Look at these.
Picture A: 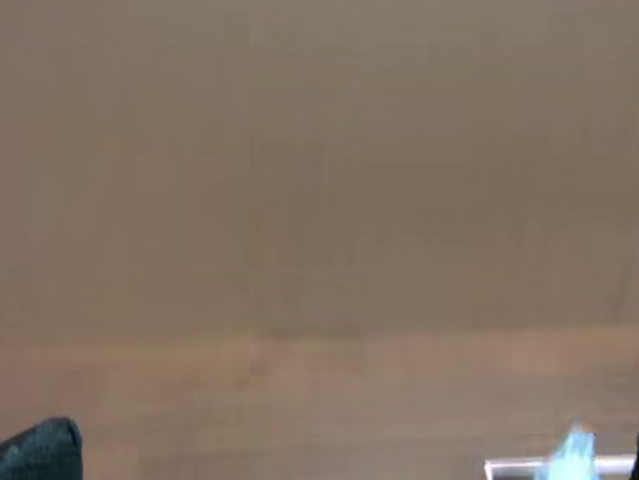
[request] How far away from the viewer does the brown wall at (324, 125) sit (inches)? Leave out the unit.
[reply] 21.2
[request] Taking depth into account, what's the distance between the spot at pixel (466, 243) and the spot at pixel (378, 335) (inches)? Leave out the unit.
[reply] 6.1
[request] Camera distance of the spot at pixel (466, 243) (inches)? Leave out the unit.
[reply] 24.0
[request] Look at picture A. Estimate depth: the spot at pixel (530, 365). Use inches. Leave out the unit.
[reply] 23.9
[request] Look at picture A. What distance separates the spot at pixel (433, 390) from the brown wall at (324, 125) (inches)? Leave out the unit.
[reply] 11.6
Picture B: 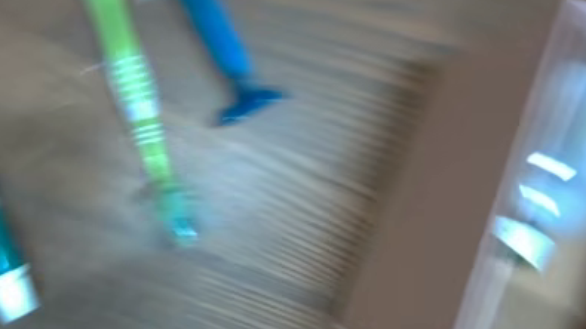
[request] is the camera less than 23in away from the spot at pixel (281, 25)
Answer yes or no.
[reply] Yes.
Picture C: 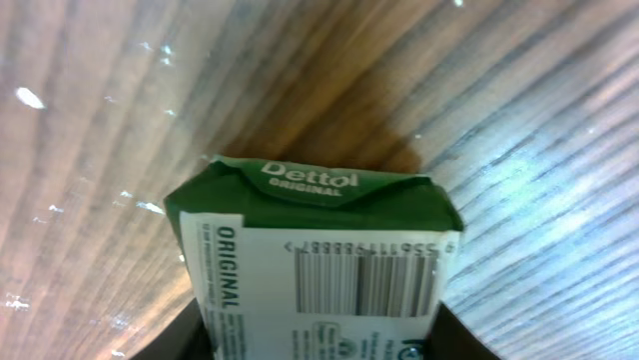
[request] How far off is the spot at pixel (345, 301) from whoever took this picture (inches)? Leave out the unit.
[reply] 2.4
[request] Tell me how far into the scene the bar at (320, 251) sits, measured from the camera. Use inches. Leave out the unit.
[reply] 2.2
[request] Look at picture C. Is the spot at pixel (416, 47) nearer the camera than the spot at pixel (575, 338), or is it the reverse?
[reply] spot at pixel (416, 47)
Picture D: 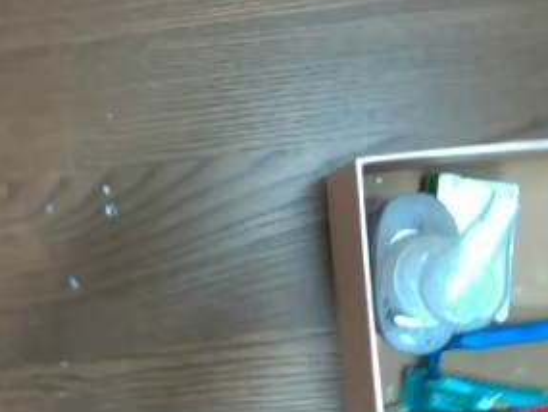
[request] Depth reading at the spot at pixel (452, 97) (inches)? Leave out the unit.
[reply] 17.0
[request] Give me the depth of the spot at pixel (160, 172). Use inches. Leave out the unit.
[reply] 16.5
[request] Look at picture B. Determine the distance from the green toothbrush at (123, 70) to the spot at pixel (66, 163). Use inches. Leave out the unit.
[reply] 2.4
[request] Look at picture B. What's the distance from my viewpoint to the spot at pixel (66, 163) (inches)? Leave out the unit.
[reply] 9.6
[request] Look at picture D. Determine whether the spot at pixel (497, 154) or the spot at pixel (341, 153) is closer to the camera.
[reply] spot at pixel (497, 154)
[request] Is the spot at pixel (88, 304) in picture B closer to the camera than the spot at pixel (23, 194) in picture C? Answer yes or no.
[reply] No.
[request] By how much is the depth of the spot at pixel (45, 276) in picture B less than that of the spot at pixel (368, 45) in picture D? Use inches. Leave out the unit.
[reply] 7.7
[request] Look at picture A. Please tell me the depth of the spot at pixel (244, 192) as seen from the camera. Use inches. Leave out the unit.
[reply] 22.7
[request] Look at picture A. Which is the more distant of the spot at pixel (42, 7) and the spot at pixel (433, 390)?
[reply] spot at pixel (433, 390)
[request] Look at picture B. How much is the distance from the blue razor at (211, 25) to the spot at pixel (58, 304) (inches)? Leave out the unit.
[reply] 7.0
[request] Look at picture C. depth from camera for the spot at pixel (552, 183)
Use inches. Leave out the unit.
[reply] 3.1
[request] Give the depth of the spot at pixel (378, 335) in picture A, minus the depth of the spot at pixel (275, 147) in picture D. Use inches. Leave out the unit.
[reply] 9.6
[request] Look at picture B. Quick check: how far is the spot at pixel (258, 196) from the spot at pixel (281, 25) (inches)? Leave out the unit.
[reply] 4.1
